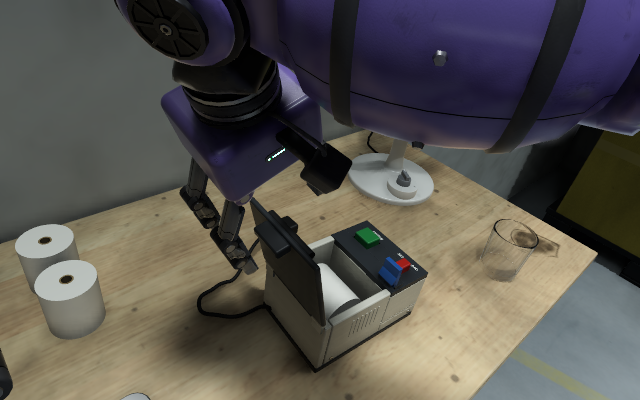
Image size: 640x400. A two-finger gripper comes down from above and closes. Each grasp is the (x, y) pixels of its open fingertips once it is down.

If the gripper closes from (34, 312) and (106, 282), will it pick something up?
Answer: Yes

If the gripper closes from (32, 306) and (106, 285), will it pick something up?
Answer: Yes

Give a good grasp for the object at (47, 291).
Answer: [[32, 307], [106, 283]]

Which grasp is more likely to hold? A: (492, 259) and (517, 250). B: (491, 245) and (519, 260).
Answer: A

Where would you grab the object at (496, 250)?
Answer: [[482, 241], [530, 265]]

